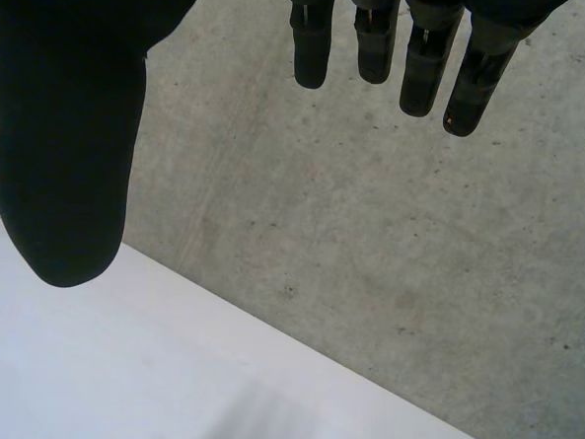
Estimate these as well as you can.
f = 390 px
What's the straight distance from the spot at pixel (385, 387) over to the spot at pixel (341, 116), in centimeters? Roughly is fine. 47 cm
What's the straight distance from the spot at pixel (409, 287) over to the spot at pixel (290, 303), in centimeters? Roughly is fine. 21 cm
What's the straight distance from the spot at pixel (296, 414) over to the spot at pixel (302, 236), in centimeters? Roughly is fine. 28 cm
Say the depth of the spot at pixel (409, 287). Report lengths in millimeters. 643 mm
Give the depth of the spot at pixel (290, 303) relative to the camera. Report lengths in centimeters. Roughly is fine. 69 cm
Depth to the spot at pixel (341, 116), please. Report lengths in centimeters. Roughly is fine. 64 cm
